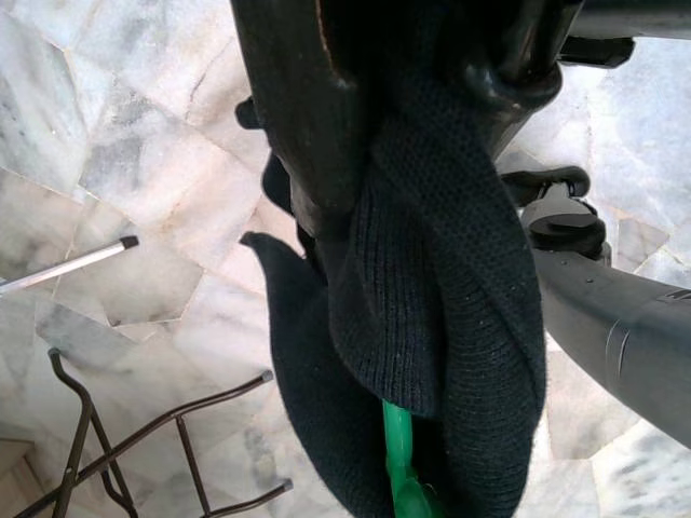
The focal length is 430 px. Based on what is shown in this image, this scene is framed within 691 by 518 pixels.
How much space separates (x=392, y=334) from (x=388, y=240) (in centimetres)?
1.4

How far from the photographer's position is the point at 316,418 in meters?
0.095

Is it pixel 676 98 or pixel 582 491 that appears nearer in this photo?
pixel 676 98

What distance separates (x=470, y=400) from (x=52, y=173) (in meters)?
1.096

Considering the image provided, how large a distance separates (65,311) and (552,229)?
112.7cm

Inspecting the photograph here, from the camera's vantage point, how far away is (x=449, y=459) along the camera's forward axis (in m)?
0.073

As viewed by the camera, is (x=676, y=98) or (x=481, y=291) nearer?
(x=481, y=291)

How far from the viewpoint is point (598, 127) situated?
709mm

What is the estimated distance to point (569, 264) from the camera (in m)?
0.367

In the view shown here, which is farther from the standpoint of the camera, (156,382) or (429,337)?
(156,382)

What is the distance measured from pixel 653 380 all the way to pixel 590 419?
2.819ft

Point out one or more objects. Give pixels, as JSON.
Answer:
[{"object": "green hanger", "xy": [397, 449]}]

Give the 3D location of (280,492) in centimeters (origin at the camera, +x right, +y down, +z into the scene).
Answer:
(-18.4, 62.6, 119.8)

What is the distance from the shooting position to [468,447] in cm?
6.8

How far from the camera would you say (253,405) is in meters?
1.110

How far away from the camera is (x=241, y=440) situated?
1.176 meters

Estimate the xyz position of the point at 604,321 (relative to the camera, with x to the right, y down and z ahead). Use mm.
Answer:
(173, 35, 286)

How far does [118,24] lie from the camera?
2.508 feet
